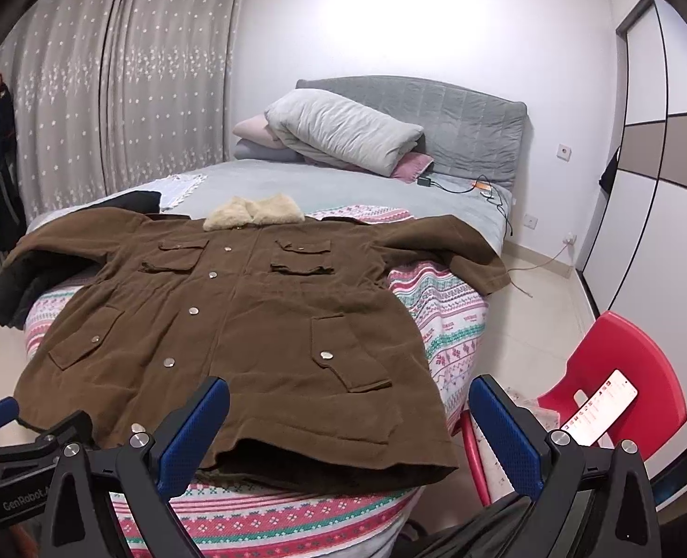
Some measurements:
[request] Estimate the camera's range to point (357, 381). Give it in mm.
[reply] 295 millimetres
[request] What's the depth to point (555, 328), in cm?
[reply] 117.3 centimetres
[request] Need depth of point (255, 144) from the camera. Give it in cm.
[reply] 185.6 centimetres
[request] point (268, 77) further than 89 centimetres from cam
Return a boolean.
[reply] True
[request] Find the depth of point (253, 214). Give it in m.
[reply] 0.734 metres
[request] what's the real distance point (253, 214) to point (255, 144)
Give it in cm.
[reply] 143.3 centimetres
